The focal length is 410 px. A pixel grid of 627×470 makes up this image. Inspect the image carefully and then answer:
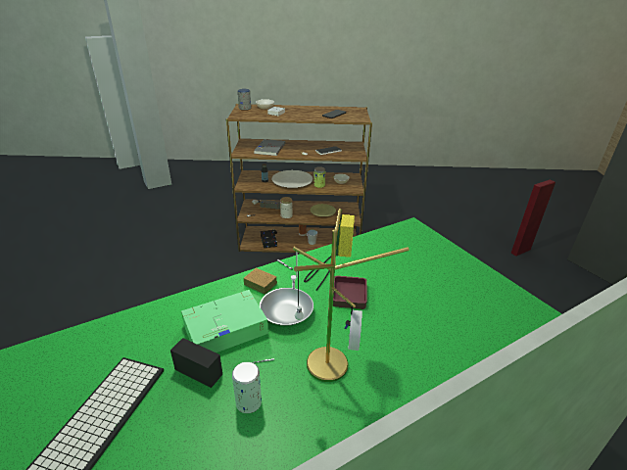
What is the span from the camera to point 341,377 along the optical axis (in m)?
1.13

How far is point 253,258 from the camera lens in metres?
2.77

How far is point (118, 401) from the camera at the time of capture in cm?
104.5

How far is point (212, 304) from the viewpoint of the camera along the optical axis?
1.29 metres

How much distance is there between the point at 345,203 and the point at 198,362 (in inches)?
79.71

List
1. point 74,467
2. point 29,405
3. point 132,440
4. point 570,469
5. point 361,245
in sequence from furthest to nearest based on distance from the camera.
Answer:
point 361,245, point 570,469, point 29,405, point 132,440, point 74,467

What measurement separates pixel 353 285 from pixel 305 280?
172 millimetres

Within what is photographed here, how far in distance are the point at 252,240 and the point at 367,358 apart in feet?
6.09

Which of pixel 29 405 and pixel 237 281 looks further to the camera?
pixel 237 281

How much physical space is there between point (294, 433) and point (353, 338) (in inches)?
11.42

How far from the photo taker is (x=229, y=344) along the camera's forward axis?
1211 millimetres

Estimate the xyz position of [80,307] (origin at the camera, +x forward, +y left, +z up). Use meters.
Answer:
(2.338, 1.315, -0.413)

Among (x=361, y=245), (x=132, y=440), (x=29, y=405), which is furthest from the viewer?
(x=361, y=245)

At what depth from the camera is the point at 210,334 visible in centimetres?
118.1

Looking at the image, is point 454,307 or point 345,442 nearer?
point 345,442

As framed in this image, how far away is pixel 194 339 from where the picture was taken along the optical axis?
1165mm

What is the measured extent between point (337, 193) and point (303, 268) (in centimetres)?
173.4

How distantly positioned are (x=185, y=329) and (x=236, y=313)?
0.17 m

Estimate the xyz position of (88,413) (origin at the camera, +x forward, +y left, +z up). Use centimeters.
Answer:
(101.4, 55.1, -43.8)

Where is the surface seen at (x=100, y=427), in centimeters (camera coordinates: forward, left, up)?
(98.8, 50.9, -46.0)

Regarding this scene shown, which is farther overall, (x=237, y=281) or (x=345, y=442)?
(x=237, y=281)

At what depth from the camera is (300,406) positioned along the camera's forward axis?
1061 millimetres

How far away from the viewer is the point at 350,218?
3.431ft
